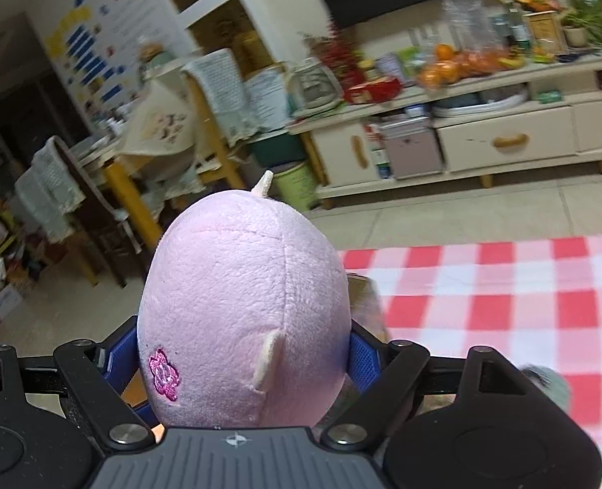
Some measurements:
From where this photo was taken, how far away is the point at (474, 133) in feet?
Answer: 3.7
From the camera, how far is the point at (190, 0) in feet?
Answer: 5.0
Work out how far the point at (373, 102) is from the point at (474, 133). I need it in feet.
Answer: 1.2
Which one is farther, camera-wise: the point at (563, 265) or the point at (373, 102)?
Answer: point at (373, 102)
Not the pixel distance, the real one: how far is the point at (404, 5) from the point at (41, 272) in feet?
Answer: 11.6
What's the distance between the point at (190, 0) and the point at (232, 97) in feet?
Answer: 2.1
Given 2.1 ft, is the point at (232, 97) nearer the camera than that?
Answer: no
